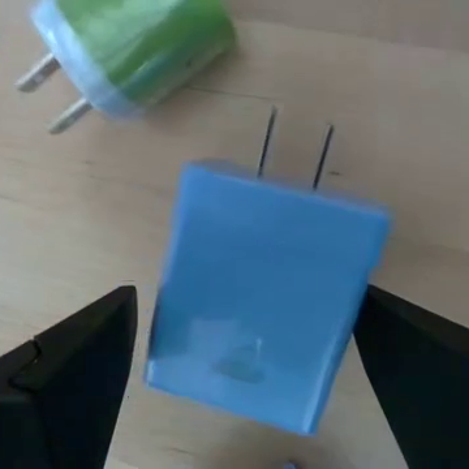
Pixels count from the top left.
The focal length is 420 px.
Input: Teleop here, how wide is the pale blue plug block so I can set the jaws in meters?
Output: 0.041 metres.
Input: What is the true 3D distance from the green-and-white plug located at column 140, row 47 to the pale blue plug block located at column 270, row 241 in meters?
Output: 0.048 metres.
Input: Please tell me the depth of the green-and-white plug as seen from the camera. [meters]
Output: 0.086 metres.
